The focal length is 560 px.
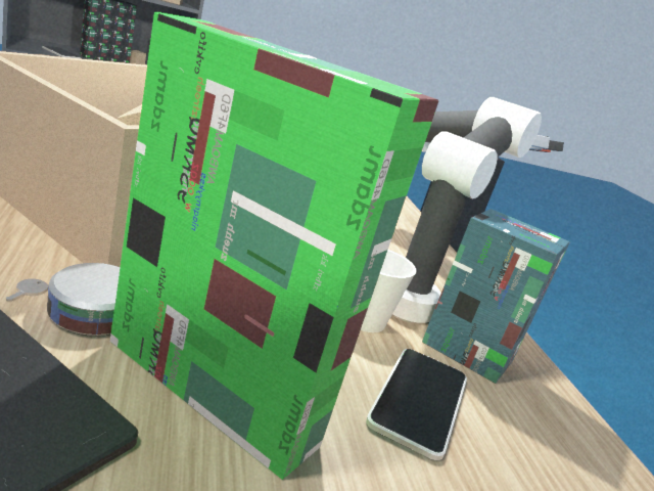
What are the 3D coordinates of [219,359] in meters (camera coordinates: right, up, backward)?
(-0.083, -0.088, -0.432)

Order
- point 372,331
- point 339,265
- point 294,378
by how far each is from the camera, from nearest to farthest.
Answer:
point 339,265, point 294,378, point 372,331

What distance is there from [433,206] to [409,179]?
30.2cm

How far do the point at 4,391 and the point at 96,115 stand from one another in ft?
0.925

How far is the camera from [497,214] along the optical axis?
641 millimetres

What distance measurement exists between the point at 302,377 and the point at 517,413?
30.0 cm

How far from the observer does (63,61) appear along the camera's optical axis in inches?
29.64

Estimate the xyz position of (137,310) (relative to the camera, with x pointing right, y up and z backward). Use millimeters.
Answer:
(-163, -56, -478)

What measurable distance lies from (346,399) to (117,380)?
207 mm

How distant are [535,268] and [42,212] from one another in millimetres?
557

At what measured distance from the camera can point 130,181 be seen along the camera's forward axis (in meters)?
0.566

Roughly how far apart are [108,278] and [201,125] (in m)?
0.223

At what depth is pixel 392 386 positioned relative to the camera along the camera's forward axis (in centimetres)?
55.4

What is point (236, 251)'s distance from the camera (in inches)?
15.76

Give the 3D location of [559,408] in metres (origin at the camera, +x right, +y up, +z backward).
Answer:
(0.250, -0.176, -0.615)

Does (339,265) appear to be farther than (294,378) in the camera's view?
No

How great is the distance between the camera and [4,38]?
1.851 m

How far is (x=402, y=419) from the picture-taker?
0.511 metres

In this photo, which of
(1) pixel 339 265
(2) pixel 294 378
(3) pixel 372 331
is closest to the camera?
(1) pixel 339 265

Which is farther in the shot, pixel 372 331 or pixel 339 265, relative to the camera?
pixel 372 331

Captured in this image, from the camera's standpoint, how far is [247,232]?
39.1 cm

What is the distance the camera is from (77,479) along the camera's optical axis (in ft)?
1.205
